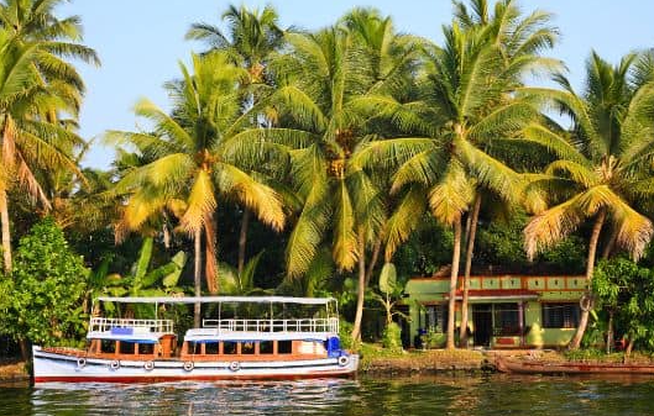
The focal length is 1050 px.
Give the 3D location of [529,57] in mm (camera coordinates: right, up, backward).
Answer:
(7162, 5329, -36707)

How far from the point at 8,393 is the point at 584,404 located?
16996mm

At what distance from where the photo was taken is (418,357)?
3693cm

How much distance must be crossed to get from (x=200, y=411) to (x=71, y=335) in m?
13.8

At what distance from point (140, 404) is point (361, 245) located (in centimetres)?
1215

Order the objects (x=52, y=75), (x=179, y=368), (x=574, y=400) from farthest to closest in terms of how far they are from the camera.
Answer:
(x=52, y=75) → (x=179, y=368) → (x=574, y=400)

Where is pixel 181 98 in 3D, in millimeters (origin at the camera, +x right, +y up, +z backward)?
(-5396, 4075, -38921)

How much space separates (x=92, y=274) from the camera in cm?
3866

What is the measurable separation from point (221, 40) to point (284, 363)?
16.3m

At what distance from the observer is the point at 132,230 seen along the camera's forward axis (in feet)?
127

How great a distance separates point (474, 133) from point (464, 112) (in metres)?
0.97

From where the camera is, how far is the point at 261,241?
157 feet

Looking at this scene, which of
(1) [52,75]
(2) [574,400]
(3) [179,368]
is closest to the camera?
(2) [574,400]

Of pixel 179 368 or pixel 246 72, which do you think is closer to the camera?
pixel 179 368

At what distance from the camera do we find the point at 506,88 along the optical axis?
1463 inches

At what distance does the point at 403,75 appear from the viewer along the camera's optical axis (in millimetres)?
40516

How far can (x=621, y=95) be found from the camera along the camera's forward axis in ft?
122

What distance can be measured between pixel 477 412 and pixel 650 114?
17.1 metres

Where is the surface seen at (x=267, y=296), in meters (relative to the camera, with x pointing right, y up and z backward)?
(-2.02, -3.04, -35.94)

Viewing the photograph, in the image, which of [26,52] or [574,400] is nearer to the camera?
[574,400]

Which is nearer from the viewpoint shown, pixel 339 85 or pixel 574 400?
pixel 574 400

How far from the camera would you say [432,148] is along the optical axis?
3645 cm

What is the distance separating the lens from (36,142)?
120 feet
